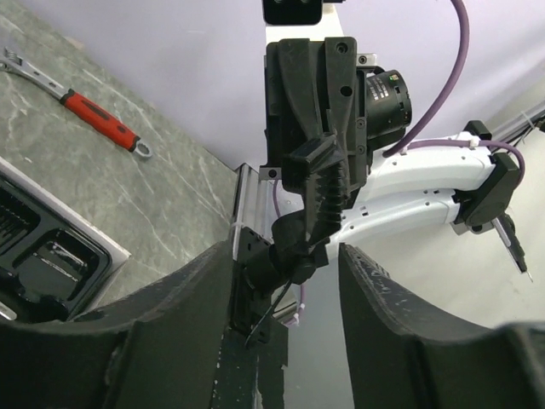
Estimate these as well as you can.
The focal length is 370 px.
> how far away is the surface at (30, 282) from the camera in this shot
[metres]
The depth is 0.311 metres.
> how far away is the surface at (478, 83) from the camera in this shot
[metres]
The depth is 0.714 metres.
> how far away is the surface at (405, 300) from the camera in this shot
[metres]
The depth is 0.085 metres.
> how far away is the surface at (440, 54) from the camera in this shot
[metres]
The depth is 0.658 metres.
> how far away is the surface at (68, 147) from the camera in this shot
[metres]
The depth is 0.477 metres.
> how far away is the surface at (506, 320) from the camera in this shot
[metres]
The depth is 1.548 metres.
